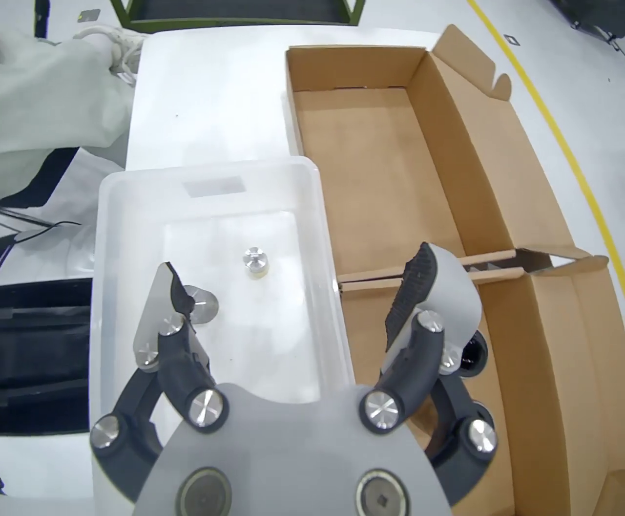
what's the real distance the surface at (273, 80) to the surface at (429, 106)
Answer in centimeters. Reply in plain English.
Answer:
Somewhere around 25.1 centimeters.
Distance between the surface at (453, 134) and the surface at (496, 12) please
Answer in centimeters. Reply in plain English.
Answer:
256.4 centimeters or so.
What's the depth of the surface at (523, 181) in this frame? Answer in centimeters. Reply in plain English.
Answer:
Somewhere near 34.1 centimeters.
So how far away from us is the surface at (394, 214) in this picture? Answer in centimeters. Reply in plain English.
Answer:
It's about 32.3 centimeters away.
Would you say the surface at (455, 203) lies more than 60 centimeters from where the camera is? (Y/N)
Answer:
N
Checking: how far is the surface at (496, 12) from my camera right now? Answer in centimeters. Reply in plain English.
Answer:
Somewhere near 164.1 centimeters.
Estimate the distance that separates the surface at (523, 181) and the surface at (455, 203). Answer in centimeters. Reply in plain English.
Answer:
Approximately 13.2 centimeters.
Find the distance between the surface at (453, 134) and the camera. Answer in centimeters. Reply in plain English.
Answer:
The surface at (453, 134) sits about 31.2 centimeters away.
